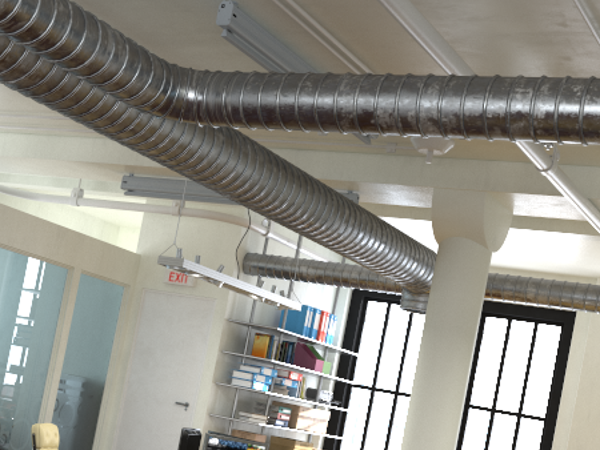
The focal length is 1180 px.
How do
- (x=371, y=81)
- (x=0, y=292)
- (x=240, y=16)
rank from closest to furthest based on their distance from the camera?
1. (x=371, y=81)
2. (x=240, y=16)
3. (x=0, y=292)

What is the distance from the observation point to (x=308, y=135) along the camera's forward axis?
12233mm

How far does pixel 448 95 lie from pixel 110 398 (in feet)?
36.2

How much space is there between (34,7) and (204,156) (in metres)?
2.99

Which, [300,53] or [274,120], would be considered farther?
[300,53]

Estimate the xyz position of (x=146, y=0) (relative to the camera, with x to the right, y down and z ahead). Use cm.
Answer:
(-113, -165, 878)

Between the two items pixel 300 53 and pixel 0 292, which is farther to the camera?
pixel 0 292

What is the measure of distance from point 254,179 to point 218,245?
711 centimetres

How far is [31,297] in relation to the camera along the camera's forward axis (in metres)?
15.1

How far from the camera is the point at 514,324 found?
25273mm

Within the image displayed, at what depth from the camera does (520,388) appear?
25.0 m

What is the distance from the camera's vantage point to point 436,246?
18.0m

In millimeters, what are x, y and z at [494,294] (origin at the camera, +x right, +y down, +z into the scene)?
(2230, 848, 14753)

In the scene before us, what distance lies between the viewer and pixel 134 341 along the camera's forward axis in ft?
55.8

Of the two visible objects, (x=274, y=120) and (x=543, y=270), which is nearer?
(x=274, y=120)

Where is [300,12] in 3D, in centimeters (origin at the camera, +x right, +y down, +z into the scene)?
(-2, -145, 842)

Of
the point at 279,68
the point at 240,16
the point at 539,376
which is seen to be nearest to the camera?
the point at 240,16

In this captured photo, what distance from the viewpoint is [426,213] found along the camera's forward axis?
15.1 m

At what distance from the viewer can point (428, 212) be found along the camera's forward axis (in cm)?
1511

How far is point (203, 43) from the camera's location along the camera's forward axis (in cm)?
963

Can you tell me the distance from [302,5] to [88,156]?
242 inches

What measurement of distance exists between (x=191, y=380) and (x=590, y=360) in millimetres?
5725

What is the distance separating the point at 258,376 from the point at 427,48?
9550 mm
